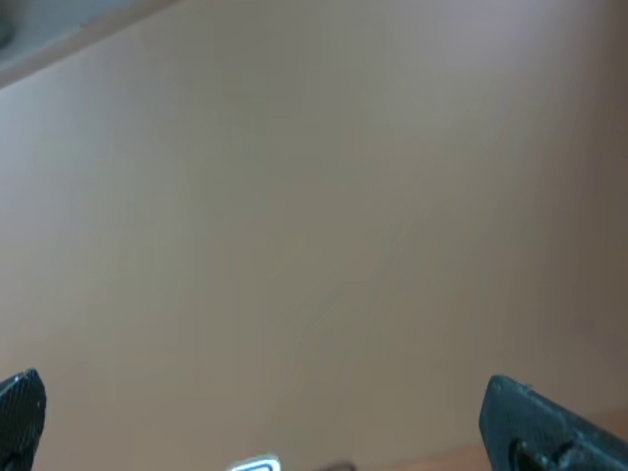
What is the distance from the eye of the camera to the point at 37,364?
70.9 cm

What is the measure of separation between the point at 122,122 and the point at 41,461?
0.591 m

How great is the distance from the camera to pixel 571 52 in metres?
0.603

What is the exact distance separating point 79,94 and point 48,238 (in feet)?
0.766

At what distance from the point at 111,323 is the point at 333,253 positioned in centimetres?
36.8

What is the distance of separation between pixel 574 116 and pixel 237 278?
495mm

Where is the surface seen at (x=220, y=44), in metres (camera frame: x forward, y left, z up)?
(0.634, 0.135, 0.275)

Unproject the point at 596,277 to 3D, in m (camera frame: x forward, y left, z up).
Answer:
(0.629, -0.362, -0.054)

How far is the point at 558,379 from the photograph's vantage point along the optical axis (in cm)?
64.7

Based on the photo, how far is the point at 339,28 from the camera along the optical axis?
620 mm

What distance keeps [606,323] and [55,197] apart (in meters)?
0.808

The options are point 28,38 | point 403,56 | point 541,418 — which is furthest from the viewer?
point 28,38

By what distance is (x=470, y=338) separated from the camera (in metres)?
0.650

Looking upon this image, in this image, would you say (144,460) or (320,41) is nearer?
(320,41)

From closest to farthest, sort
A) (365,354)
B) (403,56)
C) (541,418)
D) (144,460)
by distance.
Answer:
1. (541,418)
2. (403,56)
3. (365,354)
4. (144,460)

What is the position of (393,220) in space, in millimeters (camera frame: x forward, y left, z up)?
(640, -107, 22)

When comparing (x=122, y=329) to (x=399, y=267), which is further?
(x=122, y=329)

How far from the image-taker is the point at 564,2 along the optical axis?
598 millimetres

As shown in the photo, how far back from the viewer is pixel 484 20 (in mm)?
606

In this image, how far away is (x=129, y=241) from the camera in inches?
26.54

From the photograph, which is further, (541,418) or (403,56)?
(403,56)

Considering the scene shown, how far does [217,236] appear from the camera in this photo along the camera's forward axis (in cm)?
66.2

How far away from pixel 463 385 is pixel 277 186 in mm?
380
